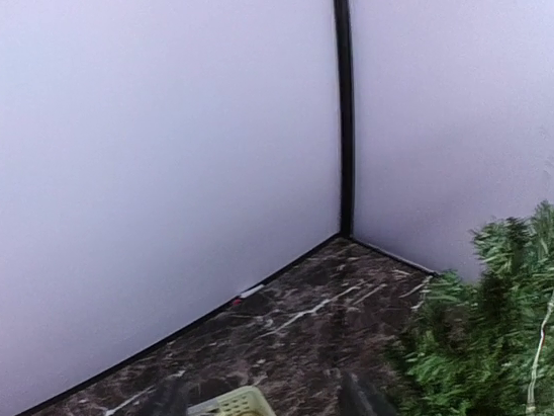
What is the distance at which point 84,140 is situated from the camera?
1.576ft

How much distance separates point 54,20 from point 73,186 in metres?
0.264

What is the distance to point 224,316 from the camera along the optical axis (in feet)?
2.425

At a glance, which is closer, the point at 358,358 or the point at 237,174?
the point at 358,358

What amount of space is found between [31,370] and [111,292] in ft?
0.778

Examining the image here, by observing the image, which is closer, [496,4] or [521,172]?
[496,4]

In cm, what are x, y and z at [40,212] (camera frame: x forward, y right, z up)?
(45.8, -37.0, -0.6)

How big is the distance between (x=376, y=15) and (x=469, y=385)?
78.0cm

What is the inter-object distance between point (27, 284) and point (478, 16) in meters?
0.981

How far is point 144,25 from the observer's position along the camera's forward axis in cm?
48.6

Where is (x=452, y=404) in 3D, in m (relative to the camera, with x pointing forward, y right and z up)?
(0.251, 0.161, -0.175)

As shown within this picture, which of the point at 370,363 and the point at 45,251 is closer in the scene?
the point at 45,251

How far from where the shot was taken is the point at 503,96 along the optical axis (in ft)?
1.922

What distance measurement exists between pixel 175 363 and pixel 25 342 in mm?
296

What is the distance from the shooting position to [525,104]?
0.557 meters

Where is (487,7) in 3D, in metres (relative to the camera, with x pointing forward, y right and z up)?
(0.529, 0.430, 0.398)

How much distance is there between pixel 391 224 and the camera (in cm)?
94.3

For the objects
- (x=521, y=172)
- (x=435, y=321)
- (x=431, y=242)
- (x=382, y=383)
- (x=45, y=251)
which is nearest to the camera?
(x=435, y=321)

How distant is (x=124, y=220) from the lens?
57.0 centimetres

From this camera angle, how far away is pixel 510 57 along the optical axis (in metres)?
0.542

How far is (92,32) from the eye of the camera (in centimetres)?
43.3

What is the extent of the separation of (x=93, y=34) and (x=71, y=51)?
4.3 centimetres

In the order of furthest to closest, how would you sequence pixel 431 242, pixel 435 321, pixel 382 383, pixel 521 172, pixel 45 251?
pixel 431 242
pixel 521 172
pixel 382 383
pixel 45 251
pixel 435 321
